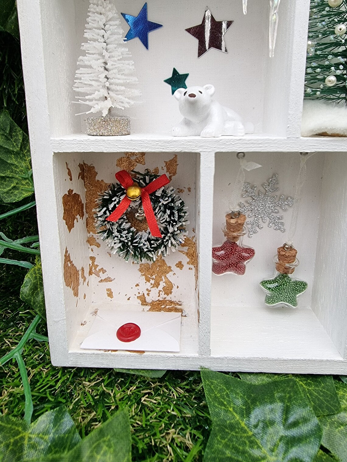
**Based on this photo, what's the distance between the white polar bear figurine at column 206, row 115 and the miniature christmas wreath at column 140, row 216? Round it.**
about 6 cm

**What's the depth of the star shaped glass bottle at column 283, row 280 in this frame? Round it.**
about 26 cm

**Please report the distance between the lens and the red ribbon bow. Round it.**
about 25 cm

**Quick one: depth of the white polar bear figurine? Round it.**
about 23 cm

